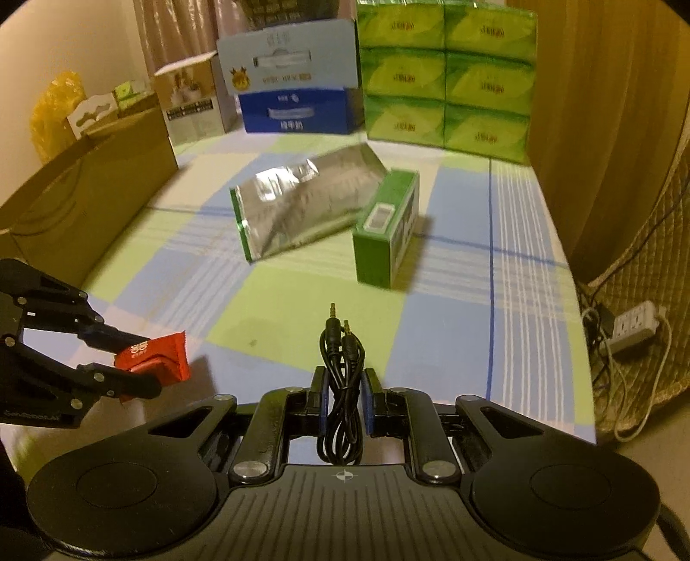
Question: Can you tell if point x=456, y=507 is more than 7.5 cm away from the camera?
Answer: no

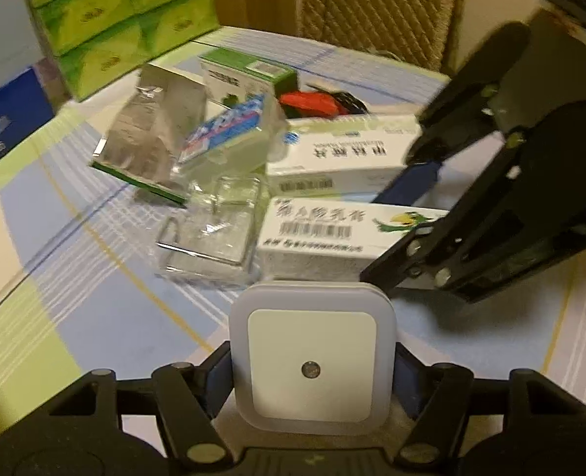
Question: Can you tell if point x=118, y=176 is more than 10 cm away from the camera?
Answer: yes

